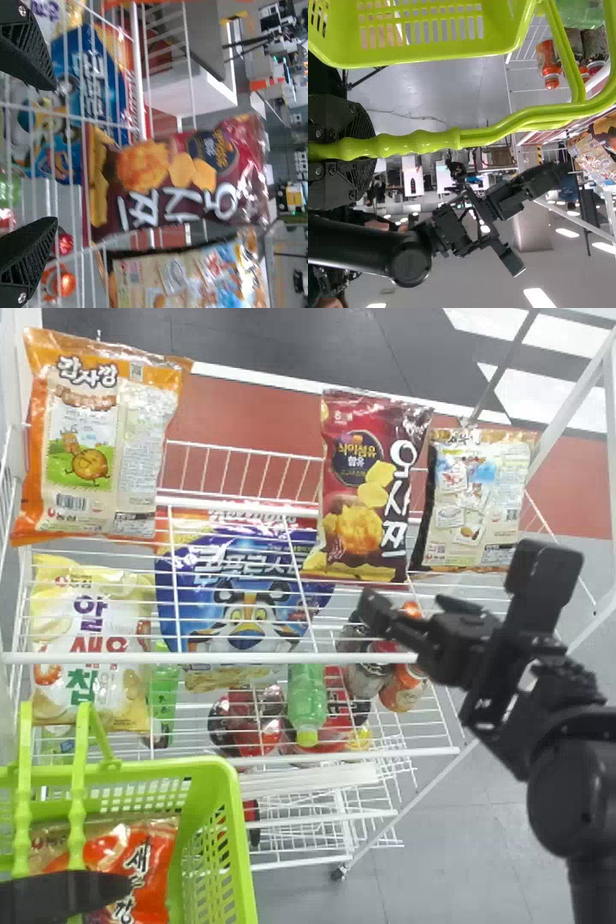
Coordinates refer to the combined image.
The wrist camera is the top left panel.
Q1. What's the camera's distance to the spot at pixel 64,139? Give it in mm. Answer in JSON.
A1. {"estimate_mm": 413}

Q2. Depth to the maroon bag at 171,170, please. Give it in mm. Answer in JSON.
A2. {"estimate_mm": 299}

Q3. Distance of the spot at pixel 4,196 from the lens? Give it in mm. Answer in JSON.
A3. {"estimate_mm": 442}

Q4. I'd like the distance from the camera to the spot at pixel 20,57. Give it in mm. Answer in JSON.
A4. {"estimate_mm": 135}

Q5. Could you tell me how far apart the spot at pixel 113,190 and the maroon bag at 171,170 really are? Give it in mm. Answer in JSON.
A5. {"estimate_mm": 72}

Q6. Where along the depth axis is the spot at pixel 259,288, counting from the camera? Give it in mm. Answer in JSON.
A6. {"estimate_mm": 313}

